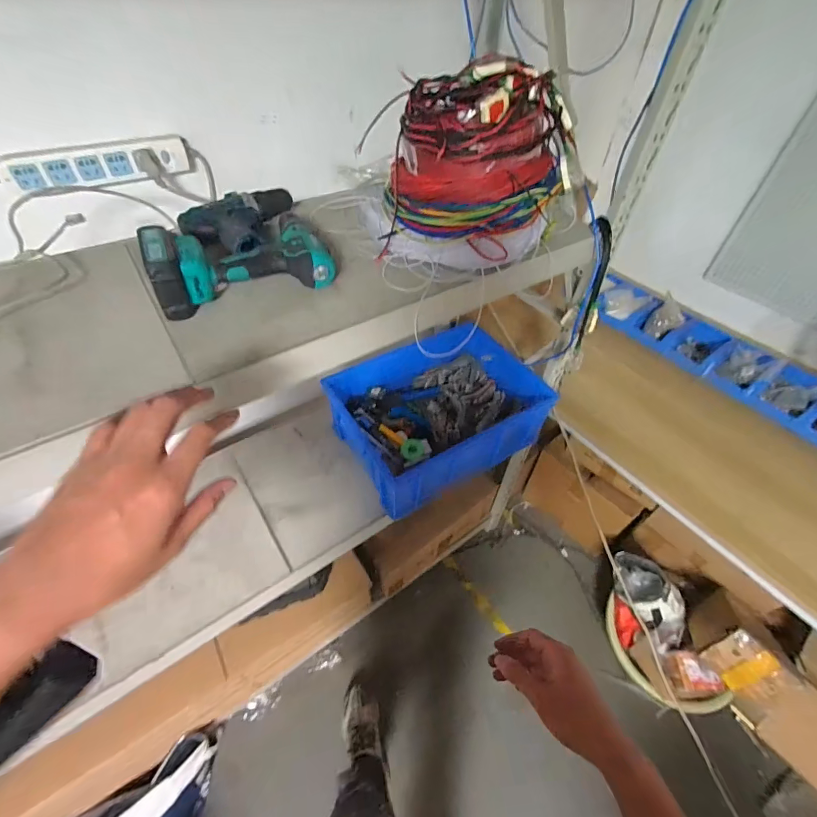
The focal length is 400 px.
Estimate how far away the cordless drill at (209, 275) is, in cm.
53.1
